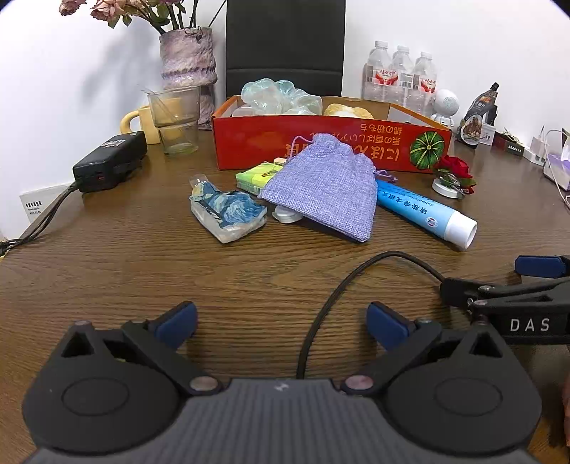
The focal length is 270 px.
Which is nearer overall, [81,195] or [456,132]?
[81,195]

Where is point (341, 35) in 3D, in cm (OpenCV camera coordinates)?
(12.1, -42.9, 42.9)

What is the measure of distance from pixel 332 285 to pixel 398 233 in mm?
92

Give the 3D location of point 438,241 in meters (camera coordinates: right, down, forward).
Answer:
(0.141, 0.001, 0.215)

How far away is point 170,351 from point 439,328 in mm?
94

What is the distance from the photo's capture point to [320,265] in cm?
19.0

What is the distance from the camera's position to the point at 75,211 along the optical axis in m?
0.258

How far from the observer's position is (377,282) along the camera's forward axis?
0.177 m

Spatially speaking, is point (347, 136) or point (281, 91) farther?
point (281, 91)

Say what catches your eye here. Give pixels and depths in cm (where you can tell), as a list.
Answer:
- purple pouch (328, 186): 23.1 cm
- crumpled clear bag (281, 96)
- green packet (258, 175): 26.7 cm
- red box (261, 140): 30.2 cm
- blue tube (424, 212): 21.7 cm
- tabletop (143, 271): 18.2 cm

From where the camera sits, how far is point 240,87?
502mm

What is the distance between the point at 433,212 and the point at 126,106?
2.542ft

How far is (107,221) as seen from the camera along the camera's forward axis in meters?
0.238

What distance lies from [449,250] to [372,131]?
6.94 inches

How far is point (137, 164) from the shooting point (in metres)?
0.333

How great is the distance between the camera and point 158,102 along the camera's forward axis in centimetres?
32.0

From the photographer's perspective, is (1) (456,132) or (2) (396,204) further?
(1) (456,132)

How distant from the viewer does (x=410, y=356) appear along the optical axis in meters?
0.069
